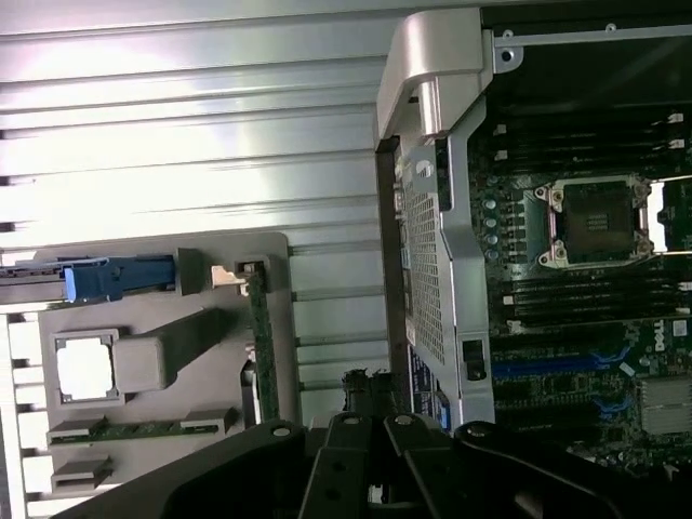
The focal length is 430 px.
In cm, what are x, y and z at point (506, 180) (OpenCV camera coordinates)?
(13.4, -7.0, 35.1)

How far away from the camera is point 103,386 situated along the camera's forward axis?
0.351 meters

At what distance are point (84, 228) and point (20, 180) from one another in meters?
0.072

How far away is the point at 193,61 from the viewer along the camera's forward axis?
362 mm

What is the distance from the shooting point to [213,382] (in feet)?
1.202

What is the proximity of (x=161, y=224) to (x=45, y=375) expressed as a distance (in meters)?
0.164

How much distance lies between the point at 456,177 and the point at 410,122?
8.1 centimetres

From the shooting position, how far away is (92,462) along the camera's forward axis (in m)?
0.360

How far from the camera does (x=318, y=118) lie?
0.363 meters

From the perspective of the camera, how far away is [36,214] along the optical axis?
1.209ft

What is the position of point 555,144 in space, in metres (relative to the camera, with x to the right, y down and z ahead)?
(0.174, -0.100, 0.349)

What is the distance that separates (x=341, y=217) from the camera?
0.367 meters

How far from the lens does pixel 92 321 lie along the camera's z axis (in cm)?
36.3

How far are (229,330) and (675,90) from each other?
40.1 cm

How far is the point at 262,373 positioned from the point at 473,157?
23.7 centimetres

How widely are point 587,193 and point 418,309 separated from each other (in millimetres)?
186

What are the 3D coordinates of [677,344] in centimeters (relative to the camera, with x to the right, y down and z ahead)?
(28.3, 6.8, 35.8)

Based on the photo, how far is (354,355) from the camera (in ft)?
1.219
